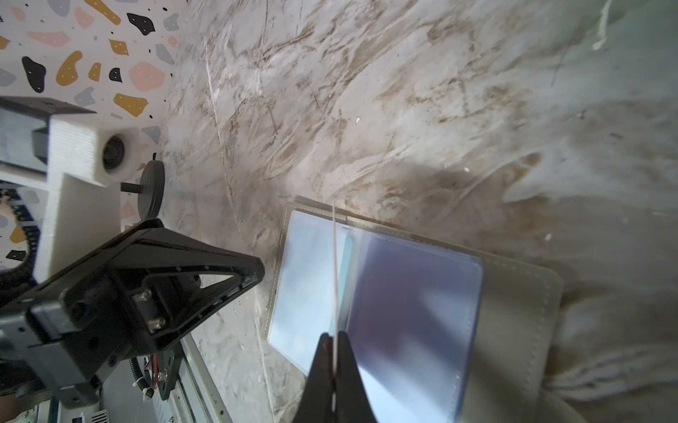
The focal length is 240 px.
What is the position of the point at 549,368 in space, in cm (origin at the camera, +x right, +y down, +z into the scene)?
(8.0, 5.5, 8.8)

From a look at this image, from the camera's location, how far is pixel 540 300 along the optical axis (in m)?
0.09

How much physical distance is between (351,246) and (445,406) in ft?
0.27

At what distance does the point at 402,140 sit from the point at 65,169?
172 millimetres

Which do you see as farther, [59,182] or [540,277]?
[59,182]

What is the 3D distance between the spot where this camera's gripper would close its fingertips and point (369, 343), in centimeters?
4.6

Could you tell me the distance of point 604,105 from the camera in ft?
0.28

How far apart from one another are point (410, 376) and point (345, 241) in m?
0.07

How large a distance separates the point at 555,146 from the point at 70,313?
22.1 centimetres

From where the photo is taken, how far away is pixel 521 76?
0.338ft

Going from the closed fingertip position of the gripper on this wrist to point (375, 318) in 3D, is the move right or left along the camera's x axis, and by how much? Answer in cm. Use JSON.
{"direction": "right", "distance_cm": 2.4}

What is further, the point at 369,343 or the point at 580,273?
the point at 369,343

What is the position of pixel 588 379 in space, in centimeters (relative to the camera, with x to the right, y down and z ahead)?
(8.7, 5.4, 8.1)

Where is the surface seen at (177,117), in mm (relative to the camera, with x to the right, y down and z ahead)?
(-282, -156, 429)

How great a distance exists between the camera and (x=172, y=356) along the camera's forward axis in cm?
29.7

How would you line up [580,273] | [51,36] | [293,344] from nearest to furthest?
[580,273] < [293,344] < [51,36]

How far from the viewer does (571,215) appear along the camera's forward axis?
0.290ft

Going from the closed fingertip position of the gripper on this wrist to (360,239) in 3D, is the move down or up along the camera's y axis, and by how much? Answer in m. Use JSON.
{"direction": "up", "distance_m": 0.033}

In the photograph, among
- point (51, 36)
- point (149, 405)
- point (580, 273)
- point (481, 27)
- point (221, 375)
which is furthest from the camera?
point (51, 36)

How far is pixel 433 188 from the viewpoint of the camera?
123 millimetres

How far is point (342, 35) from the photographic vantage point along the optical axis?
0.18 metres

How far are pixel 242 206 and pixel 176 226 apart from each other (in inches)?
7.78

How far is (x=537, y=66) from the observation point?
0.10 meters

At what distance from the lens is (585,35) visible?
0.300 ft

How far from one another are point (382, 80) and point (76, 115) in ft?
0.54

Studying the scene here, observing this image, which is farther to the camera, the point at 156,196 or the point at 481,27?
the point at 156,196

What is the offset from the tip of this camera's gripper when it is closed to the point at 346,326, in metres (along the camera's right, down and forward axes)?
(0.008, 0.015, 0.048)
